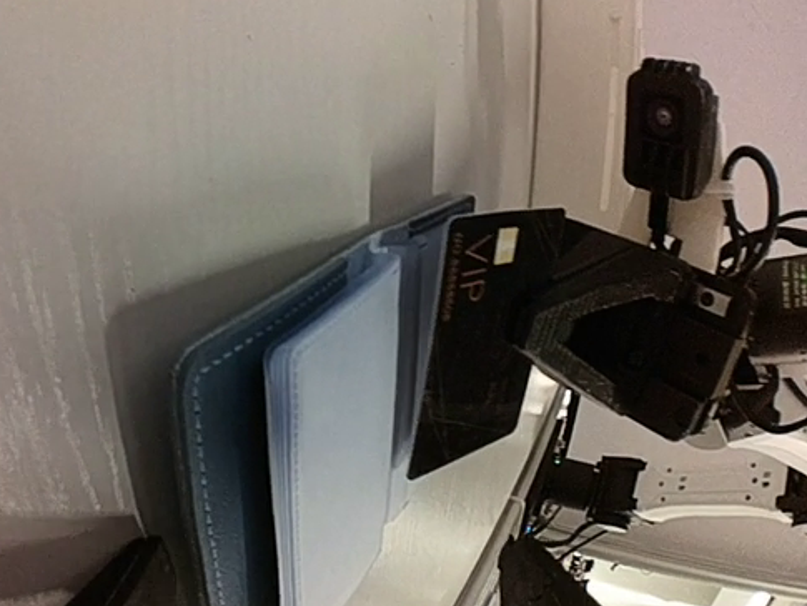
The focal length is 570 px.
**Question:** Which side of the black credit card is the card holder at (217, 380) on in the image, left or right?
**Answer:** left

**Question:** Quick one: down or up in the image to get the gripper clear of the card holder at (217, 380)?
**Answer:** down

**Question:** Which way, closer to the camera or farther from it, must the black credit card be carried to arrive at the card holder at (217, 380)?
**Answer:** closer

**Question:** As the frame is displayed, does the card holder at (217, 380) sit down or up from the black credit card?
**Answer:** down

